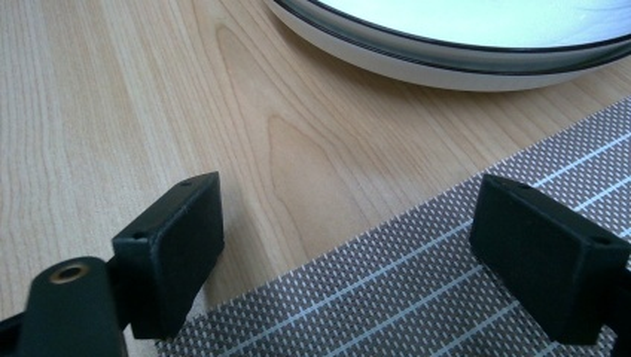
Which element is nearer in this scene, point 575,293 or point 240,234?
point 575,293

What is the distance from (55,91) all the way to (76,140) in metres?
0.029

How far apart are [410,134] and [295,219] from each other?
0.175 feet

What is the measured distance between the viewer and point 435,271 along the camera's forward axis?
97mm

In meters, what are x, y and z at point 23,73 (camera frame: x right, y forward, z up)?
(-0.123, 0.135, 0.044)

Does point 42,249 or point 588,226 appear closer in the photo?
point 588,226

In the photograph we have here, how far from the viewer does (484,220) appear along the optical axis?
0.278ft

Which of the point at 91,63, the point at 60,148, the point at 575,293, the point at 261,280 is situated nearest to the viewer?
the point at 575,293

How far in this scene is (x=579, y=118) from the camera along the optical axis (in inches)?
4.89

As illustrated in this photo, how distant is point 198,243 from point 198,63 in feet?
0.308

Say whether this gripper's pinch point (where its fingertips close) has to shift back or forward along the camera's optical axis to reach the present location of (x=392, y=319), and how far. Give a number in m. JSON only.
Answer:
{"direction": "back", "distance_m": 0.022}

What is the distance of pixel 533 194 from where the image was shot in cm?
7.5

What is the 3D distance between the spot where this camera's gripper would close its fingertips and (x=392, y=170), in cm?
2.0

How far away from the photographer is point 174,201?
0.070 m

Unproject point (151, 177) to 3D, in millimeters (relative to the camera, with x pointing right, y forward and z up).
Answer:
(-57, 112, 0)

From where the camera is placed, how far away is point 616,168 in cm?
11.3

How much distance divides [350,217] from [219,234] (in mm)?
41

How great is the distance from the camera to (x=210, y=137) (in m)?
0.120

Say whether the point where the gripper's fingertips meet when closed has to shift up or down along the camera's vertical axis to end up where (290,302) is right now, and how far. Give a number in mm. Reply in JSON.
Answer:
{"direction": "down", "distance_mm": 29}

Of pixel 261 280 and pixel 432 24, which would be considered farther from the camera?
pixel 432 24

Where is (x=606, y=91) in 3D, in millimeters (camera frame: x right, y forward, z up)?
(118, 130, 35)

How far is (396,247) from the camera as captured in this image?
0.100 metres

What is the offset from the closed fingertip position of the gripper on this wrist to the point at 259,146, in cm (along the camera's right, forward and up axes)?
(-2.9, 0.6, 1.8)

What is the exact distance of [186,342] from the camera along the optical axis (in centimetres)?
8.8

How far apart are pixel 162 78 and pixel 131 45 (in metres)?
0.027

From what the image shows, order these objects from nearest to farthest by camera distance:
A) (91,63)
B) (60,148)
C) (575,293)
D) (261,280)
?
(575,293) → (261,280) → (60,148) → (91,63)

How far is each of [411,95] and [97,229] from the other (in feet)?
0.401
